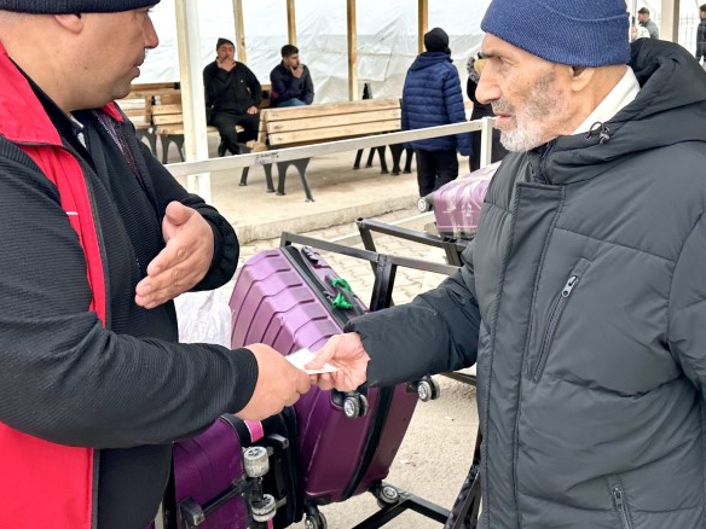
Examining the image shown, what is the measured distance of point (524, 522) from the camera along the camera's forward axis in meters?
1.40

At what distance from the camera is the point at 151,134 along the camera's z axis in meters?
9.63

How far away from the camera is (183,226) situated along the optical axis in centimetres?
152

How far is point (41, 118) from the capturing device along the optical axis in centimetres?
115

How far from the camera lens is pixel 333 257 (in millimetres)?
6342

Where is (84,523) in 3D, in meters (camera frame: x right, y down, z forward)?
(-0.39, 0.38, 1.25)

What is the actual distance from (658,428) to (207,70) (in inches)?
335

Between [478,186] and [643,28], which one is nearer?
[478,186]

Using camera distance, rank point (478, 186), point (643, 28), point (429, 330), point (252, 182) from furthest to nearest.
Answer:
1. point (643, 28)
2. point (252, 182)
3. point (478, 186)
4. point (429, 330)

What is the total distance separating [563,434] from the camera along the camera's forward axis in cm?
130

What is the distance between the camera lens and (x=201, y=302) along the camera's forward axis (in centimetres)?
310

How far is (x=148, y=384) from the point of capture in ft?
3.85

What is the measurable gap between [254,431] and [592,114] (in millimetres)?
1274

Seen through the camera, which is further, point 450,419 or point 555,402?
point 450,419

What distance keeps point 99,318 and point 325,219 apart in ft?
21.2

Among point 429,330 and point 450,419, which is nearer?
point 429,330

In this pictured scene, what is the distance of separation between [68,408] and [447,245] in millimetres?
2090

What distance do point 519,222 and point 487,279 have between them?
14 centimetres

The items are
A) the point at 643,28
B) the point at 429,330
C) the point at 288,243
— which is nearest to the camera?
the point at 429,330

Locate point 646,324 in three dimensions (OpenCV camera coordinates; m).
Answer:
(0.45, 0.09, 1.23)

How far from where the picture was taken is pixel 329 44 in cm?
2148

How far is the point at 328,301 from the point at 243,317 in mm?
319

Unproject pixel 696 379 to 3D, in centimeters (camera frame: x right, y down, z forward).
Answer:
(53, 18, 124)
